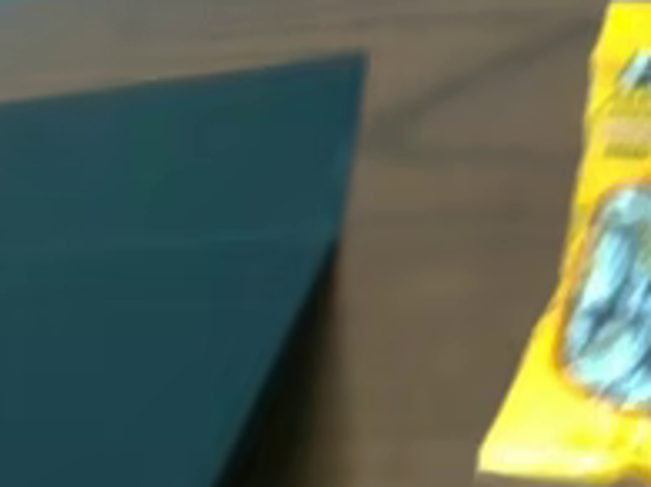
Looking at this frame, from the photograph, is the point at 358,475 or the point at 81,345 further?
the point at 81,345

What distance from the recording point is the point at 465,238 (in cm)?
37.4

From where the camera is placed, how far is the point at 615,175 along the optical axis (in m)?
0.327

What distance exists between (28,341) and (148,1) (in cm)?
17.1

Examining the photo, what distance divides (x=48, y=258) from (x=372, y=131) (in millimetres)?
148

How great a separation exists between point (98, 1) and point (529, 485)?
31.2 cm

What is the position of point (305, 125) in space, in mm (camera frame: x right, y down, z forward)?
(-7, -46, 427)

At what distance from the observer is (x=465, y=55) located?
0.407m

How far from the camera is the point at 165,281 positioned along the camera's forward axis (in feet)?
1.363

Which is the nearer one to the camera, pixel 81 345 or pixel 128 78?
pixel 81 345

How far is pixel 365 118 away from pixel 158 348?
4.57 inches

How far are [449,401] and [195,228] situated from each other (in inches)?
5.26

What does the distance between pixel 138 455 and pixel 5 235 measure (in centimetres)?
17.0

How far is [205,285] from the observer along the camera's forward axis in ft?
1.327

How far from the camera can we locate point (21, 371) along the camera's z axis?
40.2 centimetres

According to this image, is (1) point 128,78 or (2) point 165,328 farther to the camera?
(1) point 128,78

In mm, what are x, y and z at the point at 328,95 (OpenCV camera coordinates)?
(2, -58, 428)

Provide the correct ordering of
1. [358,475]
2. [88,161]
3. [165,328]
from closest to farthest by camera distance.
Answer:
[358,475] → [165,328] → [88,161]

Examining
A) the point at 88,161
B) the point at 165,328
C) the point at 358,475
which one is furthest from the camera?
the point at 88,161

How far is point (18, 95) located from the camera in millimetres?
513

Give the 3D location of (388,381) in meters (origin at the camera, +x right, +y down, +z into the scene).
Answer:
(0.022, 0.047, 0.364)

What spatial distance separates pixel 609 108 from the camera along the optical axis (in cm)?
34.2

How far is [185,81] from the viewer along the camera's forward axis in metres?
0.468
